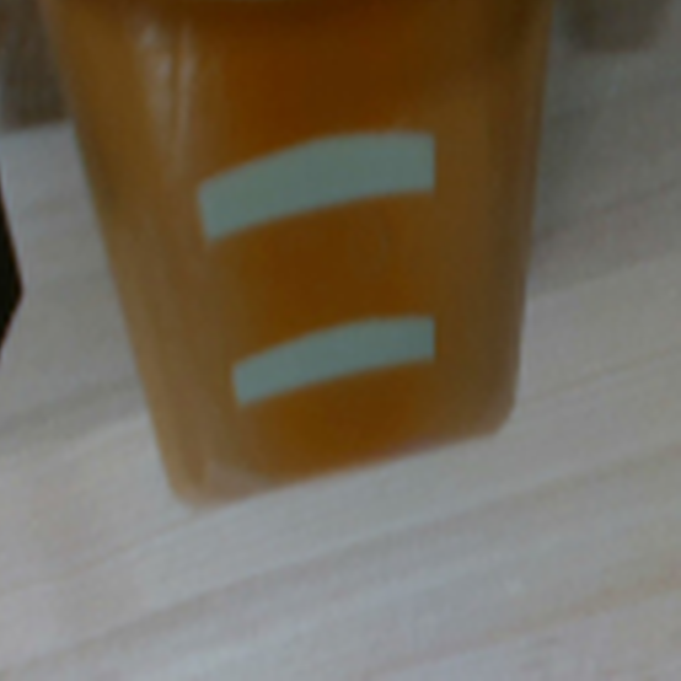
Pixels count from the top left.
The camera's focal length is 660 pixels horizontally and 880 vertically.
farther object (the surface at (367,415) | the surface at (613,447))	the surface at (613,447)
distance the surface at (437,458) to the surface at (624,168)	0.047m
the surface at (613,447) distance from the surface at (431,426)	0.055m
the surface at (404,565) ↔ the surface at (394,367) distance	0.063m
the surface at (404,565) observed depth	0.131m
